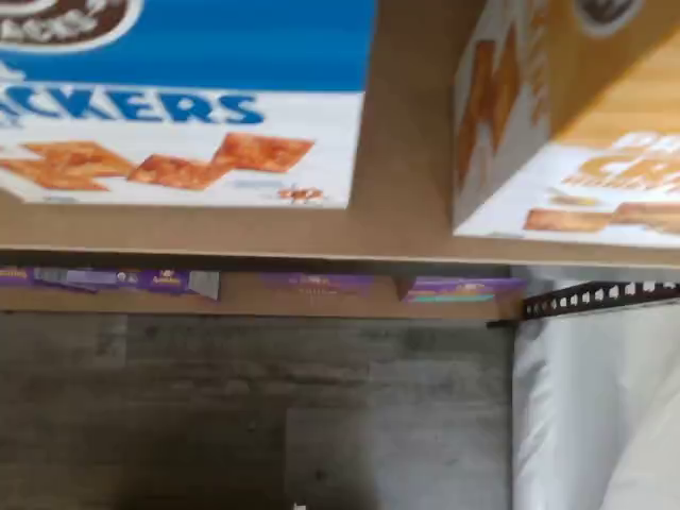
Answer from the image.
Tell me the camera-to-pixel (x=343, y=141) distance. 7.5 inches
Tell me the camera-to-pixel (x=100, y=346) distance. 38.7 inches
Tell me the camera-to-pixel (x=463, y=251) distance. 11.1 inches
